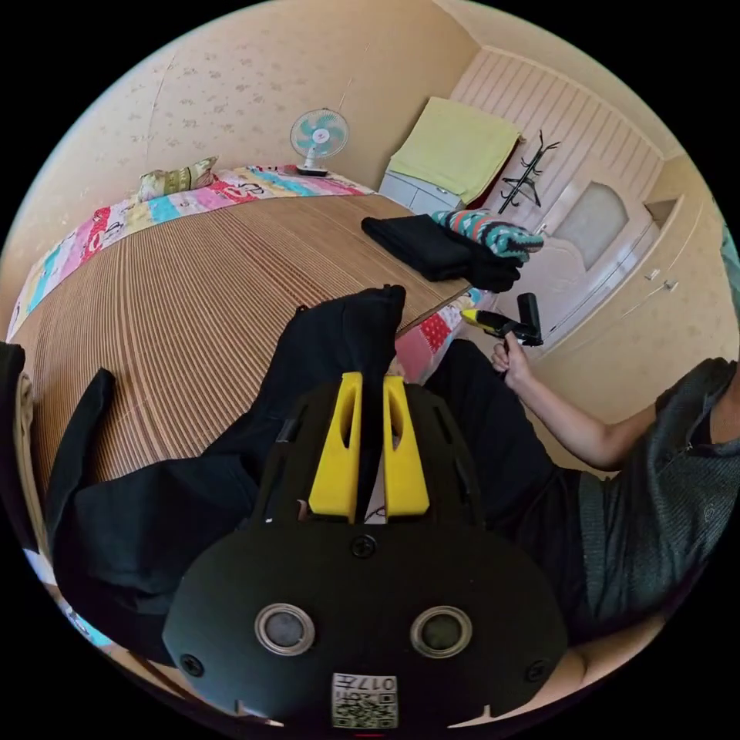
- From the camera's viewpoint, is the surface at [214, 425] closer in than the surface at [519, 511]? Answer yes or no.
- Yes.
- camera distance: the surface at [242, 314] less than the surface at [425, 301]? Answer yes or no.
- Yes.
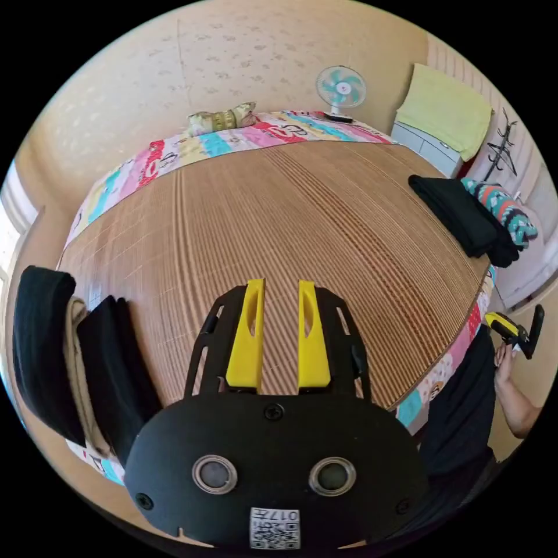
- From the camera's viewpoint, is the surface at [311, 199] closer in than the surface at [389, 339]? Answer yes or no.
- No.
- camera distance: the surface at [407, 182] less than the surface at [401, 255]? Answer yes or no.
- No.
